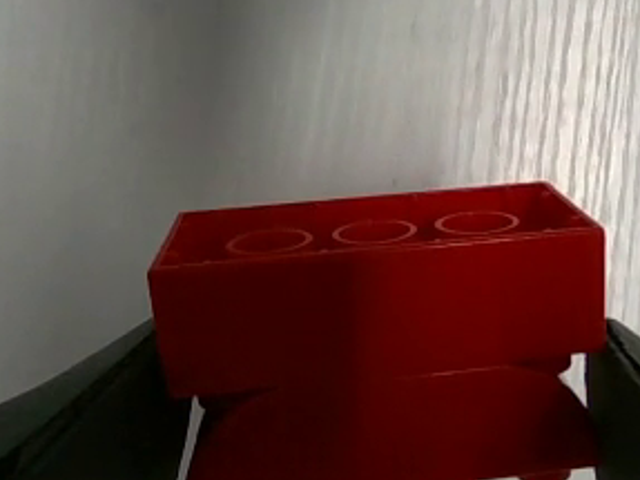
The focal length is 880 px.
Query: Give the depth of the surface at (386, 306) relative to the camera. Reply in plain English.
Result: The surface at (386, 306) appears at a camera distance of 0.122 m.
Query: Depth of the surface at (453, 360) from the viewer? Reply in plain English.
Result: In this image, the depth of the surface at (453, 360) is roughly 0.125 m.
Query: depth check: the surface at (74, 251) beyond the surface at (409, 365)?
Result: yes
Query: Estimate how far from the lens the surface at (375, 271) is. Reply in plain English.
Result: The surface at (375, 271) is at a depth of 0.121 m.
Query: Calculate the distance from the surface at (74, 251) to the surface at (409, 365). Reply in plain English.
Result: Measured point to point, the surface at (74, 251) and the surface at (409, 365) are 0.126 m apart.
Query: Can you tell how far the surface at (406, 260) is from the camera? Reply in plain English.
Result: From the viewpoint of this photo, the surface at (406, 260) is 0.121 m away.
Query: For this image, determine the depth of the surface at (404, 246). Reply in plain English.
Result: Seen from the camera, the surface at (404, 246) lies at a depth of 0.121 m.
